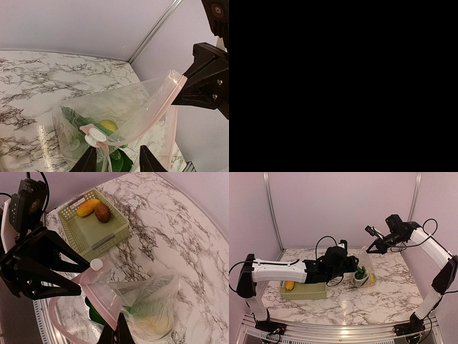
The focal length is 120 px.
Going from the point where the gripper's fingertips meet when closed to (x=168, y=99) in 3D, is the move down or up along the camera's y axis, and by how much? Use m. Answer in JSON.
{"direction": "up", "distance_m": 0.043}

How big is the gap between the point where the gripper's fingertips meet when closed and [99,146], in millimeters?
16

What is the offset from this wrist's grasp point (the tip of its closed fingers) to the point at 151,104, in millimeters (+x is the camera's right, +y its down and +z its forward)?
(30, -39, 10)

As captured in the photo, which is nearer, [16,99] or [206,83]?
[206,83]

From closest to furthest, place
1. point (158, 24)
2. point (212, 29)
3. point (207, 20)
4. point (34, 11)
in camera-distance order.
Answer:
1. point (212, 29)
2. point (34, 11)
3. point (207, 20)
4. point (158, 24)

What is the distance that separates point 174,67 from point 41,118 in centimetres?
62.5

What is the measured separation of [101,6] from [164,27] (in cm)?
38.8

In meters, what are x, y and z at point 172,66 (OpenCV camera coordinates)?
(0.295, -0.115, 0.591)

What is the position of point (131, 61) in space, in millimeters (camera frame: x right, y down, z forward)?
(96, -182, 790)

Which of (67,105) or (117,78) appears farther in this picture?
(117,78)

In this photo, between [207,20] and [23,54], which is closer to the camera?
[23,54]

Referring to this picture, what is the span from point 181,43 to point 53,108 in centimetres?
64.1

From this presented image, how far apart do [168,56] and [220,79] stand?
56.1cm

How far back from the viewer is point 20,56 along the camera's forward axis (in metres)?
0.37

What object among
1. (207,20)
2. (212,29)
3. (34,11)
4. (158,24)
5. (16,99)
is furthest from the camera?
(158,24)

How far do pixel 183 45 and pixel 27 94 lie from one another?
2.308 feet

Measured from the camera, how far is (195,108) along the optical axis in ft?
1.62

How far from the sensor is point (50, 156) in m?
0.24

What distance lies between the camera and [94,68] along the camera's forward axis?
561 mm

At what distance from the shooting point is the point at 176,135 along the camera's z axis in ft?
1.85

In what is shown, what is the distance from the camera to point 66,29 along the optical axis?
45.2 cm

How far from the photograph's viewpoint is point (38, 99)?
0.32 meters

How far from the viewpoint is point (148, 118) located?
10.0 cm

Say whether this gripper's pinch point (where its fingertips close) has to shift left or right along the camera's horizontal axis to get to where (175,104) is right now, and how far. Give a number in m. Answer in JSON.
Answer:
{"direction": "right", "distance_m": 0.063}

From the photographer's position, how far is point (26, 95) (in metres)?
0.30

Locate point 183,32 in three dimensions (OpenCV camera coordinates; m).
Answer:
(0.350, -0.291, 0.523)

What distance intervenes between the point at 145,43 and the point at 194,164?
2.485 feet
